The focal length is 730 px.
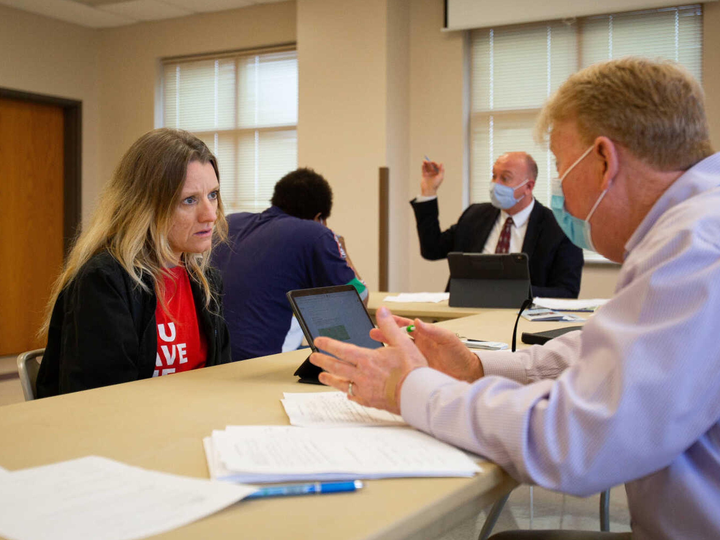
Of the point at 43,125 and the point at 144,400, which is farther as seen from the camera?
the point at 43,125

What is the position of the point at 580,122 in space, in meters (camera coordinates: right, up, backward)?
(0.33, 0.22, -1.09)

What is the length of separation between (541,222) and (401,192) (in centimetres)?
212

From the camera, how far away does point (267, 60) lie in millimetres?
6384

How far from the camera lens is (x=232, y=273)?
8.43 feet

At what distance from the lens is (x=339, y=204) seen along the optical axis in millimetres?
5710

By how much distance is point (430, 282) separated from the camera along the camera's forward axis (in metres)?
5.82

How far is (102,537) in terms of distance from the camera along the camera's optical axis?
689mm

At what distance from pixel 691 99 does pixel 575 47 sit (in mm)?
4595

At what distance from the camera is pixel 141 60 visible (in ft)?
22.4

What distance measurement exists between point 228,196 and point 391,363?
5793mm

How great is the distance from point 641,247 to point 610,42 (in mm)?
4704

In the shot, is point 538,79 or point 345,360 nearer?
point 345,360

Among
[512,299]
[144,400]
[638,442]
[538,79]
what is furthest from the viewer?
[538,79]

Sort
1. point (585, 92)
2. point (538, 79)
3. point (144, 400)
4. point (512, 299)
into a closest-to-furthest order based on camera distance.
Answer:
point (585, 92), point (144, 400), point (512, 299), point (538, 79)

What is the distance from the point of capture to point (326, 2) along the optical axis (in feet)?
18.6

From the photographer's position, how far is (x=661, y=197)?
1.05m

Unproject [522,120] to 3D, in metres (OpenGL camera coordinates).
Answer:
(1.22, 1.12, -5.50)

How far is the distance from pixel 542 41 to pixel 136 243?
4413 millimetres

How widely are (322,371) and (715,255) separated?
30.6 inches

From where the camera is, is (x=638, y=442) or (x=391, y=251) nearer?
(x=638, y=442)

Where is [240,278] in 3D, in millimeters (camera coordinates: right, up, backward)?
(-415, -30, -2546)

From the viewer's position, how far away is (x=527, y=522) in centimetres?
264
